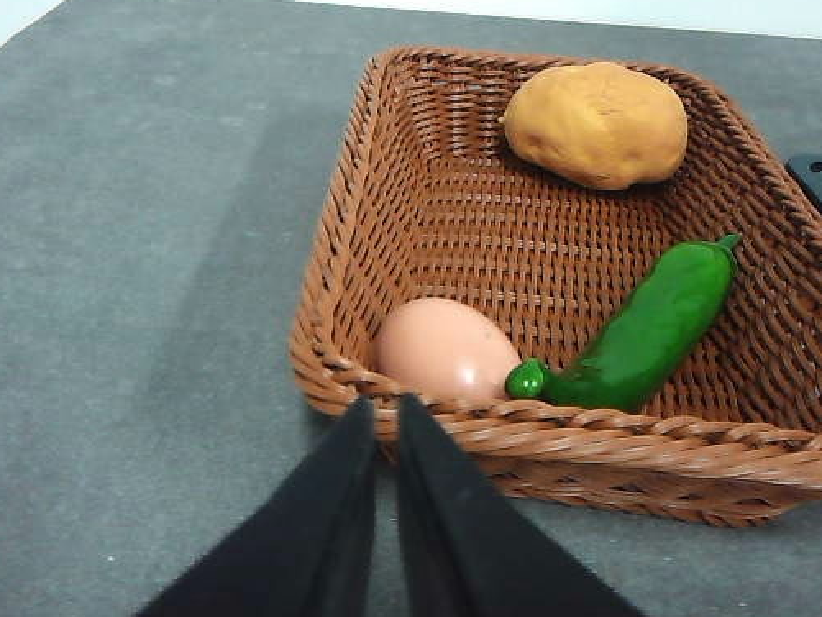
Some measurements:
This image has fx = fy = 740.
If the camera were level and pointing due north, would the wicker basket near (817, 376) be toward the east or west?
East.

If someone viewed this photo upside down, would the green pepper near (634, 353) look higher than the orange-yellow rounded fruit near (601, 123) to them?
Yes.

